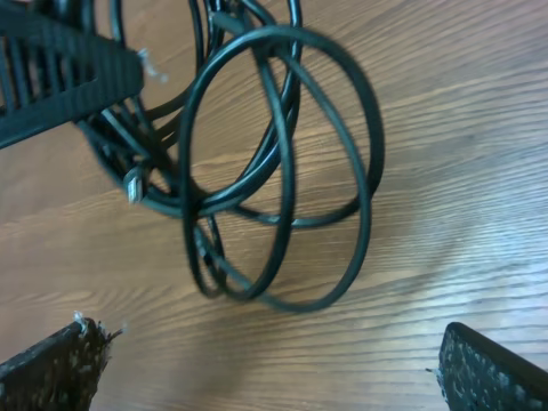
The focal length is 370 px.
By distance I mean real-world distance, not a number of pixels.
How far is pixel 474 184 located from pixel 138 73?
27.5 cm

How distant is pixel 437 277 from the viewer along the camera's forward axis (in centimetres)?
30.3

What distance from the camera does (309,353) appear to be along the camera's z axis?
0.350 metres

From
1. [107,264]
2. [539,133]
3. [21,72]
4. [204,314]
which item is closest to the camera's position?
[21,72]

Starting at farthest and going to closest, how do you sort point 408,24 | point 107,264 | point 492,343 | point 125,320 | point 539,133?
1. point 107,264
2. point 125,320
3. point 408,24
4. point 539,133
5. point 492,343

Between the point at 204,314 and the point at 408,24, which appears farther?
the point at 204,314

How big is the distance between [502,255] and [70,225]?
0.670 metres

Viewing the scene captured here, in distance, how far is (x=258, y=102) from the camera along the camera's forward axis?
1.553 ft

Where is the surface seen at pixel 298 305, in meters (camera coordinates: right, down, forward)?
(0.025, 0.099, 0.369)

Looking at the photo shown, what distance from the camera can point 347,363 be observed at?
1.075 ft

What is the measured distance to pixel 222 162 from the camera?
1.585 feet

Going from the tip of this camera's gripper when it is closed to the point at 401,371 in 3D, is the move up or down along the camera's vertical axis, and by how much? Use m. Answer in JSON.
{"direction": "down", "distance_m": 0.102}

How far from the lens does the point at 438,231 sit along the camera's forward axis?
311mm

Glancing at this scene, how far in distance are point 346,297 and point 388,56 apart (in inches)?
9.76

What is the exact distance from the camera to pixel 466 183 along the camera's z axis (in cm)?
30.8

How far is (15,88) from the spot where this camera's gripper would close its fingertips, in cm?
11.7

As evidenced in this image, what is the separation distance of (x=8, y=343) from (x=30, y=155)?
416 mm

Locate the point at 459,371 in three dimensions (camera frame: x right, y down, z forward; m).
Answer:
(0.044, 0.039, 0.086)

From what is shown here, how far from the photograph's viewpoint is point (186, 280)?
46.8 cm

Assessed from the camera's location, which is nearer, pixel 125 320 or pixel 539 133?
pixel 539 133

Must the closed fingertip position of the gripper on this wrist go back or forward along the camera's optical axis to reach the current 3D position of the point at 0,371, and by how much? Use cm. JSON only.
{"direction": "back", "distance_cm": 3.1}

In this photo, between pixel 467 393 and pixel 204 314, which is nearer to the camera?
pixel 467 393

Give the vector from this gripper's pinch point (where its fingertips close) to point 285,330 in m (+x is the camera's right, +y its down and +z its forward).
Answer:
(0.011, 0.091, 0.276)

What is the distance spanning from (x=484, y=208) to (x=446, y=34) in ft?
0.573

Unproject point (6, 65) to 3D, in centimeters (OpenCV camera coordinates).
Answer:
(-8.7, -4.5, 12.0)

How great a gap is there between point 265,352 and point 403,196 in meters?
0.207

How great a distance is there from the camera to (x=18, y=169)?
2.895ft
